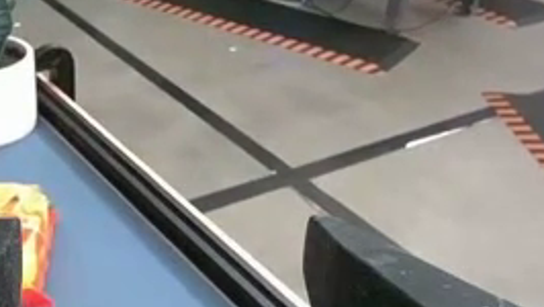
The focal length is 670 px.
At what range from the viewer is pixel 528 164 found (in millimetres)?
2432

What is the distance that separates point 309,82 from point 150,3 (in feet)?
3.466

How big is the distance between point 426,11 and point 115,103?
187.1cm

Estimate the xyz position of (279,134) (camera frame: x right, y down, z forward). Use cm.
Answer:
(1.2, -6.9, 236.7)

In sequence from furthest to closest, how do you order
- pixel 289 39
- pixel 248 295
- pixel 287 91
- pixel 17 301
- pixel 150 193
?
pixel 289 39, pixel 287 91, pixel 150 193, pixel 248 295, pixel 17 301

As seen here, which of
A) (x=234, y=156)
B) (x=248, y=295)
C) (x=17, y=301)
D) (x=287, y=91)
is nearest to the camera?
(x=17, y=301)

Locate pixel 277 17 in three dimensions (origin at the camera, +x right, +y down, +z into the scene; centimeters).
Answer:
(1.0, -66.4, 332.0)

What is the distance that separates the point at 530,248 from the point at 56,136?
171.6 centimetres

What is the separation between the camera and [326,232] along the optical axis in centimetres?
10.2

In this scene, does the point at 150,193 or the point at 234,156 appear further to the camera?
the point at 234,156

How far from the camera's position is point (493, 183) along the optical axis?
229.9 cm

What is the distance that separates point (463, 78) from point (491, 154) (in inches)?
23.84

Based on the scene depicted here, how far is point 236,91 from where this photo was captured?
2.598 meters

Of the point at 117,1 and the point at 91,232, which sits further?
the point at 117,1

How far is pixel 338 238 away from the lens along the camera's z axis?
9.8 cm

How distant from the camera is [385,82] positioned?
111.74 inches

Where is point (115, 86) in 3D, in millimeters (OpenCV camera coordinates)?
(-602, -257, 2505)

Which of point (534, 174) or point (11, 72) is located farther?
point (534, 174)

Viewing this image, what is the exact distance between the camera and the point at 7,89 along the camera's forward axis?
0.543 m

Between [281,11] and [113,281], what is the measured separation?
10.091 ft

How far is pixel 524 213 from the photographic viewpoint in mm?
2178

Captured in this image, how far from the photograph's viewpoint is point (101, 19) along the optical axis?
306.1 centimetres

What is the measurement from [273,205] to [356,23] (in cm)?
162.4
